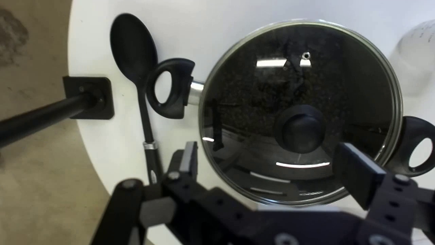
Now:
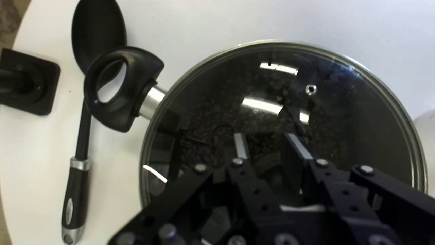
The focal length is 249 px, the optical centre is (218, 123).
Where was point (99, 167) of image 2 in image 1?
[162, 143]
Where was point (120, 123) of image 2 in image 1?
[176, 113]
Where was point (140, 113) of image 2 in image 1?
[188, 103]
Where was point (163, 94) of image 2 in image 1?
[202, 85]
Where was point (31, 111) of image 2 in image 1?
[100, 118]
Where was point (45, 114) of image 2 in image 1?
[111, 117]
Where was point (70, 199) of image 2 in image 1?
[151, 171]
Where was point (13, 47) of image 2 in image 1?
[69, 74]
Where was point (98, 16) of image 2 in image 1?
[129, 34]
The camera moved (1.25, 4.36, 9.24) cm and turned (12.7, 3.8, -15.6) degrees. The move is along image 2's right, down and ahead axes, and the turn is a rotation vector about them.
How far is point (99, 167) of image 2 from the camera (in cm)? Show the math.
Match in image 1: (162, 143)
Lens distortion: small
With the camera's turn undone = (162, 143) rotated by (-12.7, -3.8, 15.6) degrees = (131, 181)
Disparity in x = 131 - 99 = 32 px
Pixels from centre = 131 - 218 = -87 px
Depth = (focal length * move right - pixels from centre * move ahead) / disparity = (249 * 1.25 - (-87) * 9.24) / 32 = (311.25 - (-803.88)) / 32 = 1115.13 / 32 = 34.8 cm
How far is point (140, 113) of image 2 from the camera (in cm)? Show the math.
Match in image 1: (188, 103)
Lens distortion: small
With the camera's turn undone = (188, 103) rotated by (-12.7, -3.8, 15.6) degrees = (170, 148)
Disparity in y = 148 - 113 = 35 px
Pixels from centre = 148 - 123 = 25 px
Depth = (focal length * move down - pixels from centre * move ahead) / disparity = (249 * 4.36 - 25 * 9.24) / 35 = (1085.64 - 231) / 35 = 854.64 / 35 = 24.4 cm
